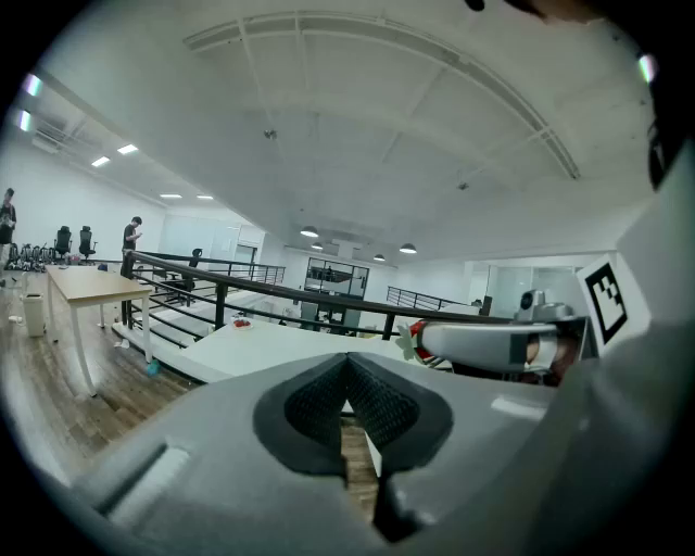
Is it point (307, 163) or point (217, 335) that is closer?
point (217, 335)

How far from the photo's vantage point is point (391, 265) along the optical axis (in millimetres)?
8104

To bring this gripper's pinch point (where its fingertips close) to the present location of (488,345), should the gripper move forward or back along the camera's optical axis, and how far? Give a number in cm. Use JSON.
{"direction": "back", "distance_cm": 3.0}

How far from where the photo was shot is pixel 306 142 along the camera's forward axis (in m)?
2.739

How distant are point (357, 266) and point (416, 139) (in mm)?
6080

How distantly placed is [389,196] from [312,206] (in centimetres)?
270.6

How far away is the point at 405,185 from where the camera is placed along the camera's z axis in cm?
362.5

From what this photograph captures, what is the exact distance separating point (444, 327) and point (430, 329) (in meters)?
0.010

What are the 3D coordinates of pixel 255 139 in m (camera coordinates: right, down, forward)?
(-1.892, -2.828, 2.561)

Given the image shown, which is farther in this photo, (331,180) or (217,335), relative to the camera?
(331,180)

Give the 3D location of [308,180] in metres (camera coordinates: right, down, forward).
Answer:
(-1.030, -2.575, 4.041)

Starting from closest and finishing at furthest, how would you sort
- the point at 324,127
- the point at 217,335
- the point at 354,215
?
the point at 217,335
the point at 324,127
the point at 354,215

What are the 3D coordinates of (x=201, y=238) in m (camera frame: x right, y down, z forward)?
(-5.395, -1.374, 4.835)

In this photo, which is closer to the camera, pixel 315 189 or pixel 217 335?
pixel 217 335

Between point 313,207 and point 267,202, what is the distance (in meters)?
1.656

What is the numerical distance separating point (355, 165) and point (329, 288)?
18.614 ft

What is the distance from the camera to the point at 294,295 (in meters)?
1.200

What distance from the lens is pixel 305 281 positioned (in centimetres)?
796.9

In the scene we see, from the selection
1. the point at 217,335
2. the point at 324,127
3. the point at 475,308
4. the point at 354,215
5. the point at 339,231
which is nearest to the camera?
the point at 217,335

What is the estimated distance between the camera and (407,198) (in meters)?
4.093

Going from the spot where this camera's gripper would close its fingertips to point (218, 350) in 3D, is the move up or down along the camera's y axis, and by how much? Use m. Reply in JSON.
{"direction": "down", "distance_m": 0.293}

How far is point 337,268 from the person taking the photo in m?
8.004

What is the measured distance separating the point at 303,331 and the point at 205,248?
6330 mm

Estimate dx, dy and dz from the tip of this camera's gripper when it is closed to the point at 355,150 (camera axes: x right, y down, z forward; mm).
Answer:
(173, -2626, 2781)

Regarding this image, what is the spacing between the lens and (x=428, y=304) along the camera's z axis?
5774mm

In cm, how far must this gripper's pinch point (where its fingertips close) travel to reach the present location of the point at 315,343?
94.3

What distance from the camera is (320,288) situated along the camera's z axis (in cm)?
793.1
